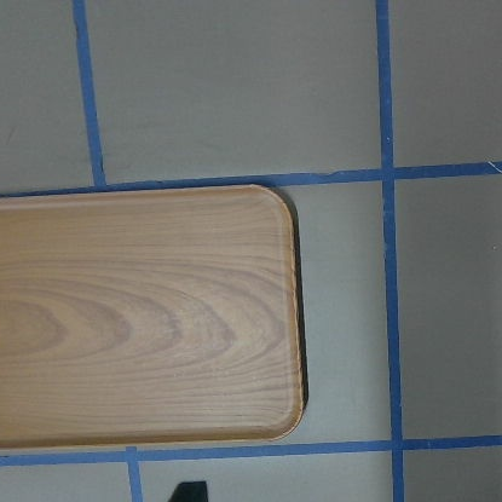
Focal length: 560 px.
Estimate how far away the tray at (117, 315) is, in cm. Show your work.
Actual size ≈ 22.5 cm
Edges: (116, 194), (128, 444)
Size in pixels = √((128 − 116)² + (444 − 194)²) = 250 px
Depth = focal length × actual size / size in pixels = 560 × 22.5 / 250 = 50.4 cm
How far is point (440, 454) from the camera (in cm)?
51.0
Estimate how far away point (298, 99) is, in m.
0.460
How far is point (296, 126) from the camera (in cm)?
46.4
